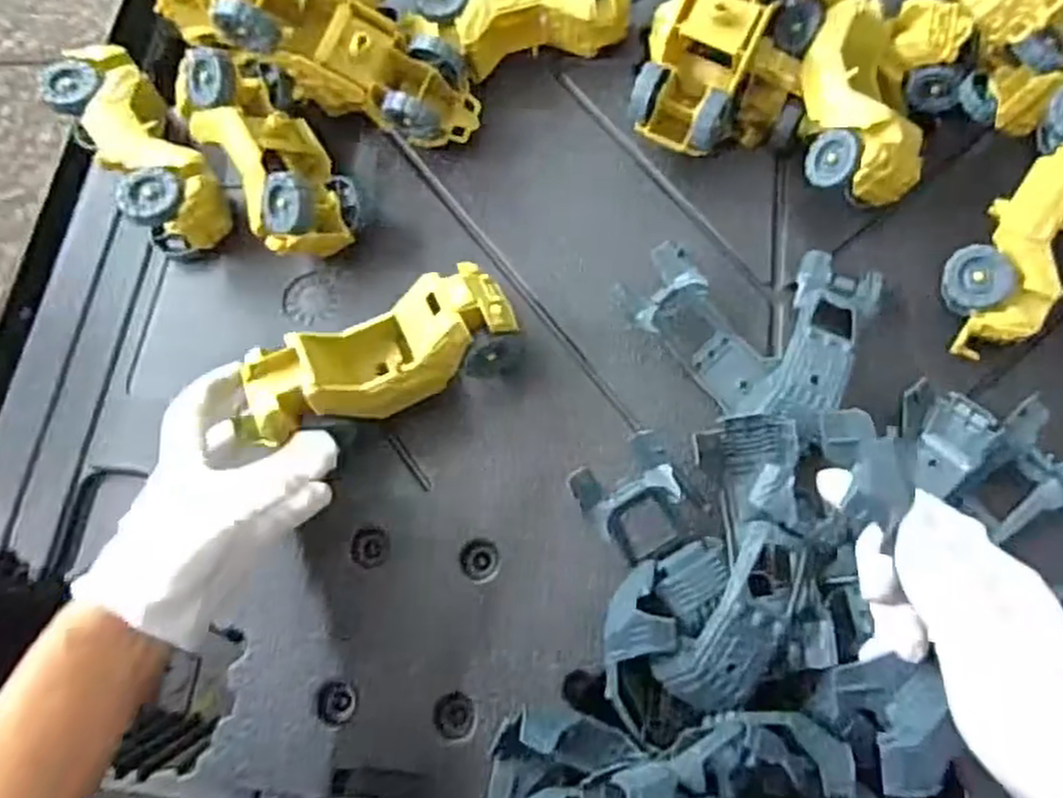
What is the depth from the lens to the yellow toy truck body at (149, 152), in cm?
54.2
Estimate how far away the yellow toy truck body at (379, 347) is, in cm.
47.2
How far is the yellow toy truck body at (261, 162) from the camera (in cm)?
53.2
